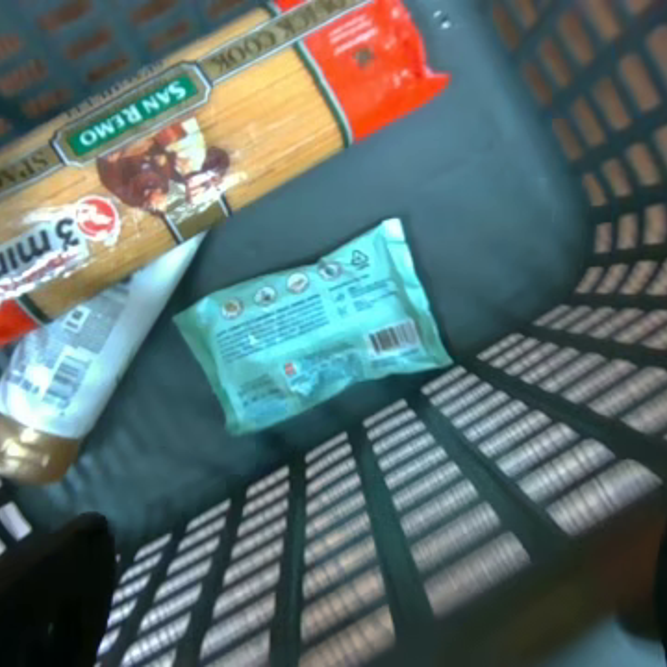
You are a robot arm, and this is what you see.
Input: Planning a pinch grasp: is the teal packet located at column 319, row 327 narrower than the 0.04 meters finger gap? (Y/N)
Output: N
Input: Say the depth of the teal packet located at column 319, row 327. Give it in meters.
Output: roughly 0.329 meters
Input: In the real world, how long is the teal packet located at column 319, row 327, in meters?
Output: roughly 0.131 meters
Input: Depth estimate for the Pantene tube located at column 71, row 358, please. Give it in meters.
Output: roughly 0.300 meters
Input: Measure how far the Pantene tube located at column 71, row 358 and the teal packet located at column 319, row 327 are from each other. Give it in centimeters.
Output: roughly 12.6 centimeters
